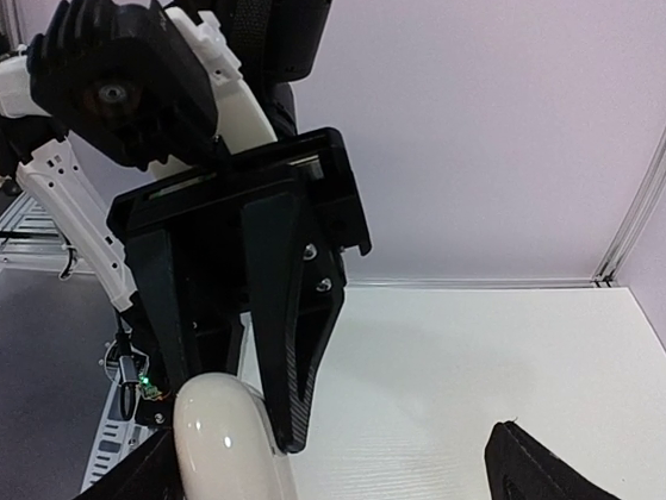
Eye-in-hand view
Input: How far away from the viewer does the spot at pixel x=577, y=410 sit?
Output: Around 46.4 centimetres
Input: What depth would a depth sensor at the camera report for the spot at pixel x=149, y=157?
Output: Around 11.1 centimetres
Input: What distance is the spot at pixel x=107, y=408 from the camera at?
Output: Around 43.6 centimetres
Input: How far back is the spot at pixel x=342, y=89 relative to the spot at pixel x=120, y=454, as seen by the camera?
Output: Around 10.2 centimetres
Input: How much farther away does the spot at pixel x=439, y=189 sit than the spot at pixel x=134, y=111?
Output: Around 50.7 centimetres
